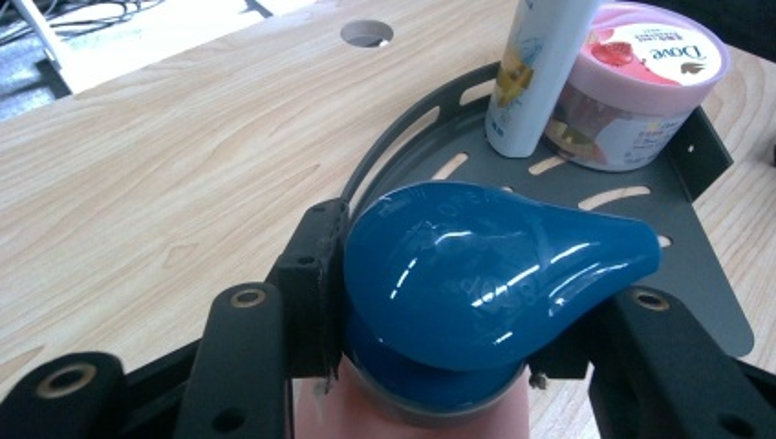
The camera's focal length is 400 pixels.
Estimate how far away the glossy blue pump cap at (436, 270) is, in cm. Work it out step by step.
Physical span ~ 4.6 cm
Edge pixels: (347, 250), (593, 306)
Span in pixels = sqrt((593 - 347)**2 + (306 - 250)**2) = 252 px
Depth = focal length * physical span / span in pixels = 400 * 4.6 / 252 = 7.3 cm
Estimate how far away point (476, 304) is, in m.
0.07
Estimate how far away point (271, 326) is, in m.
0.06
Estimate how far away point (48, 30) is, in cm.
120.2
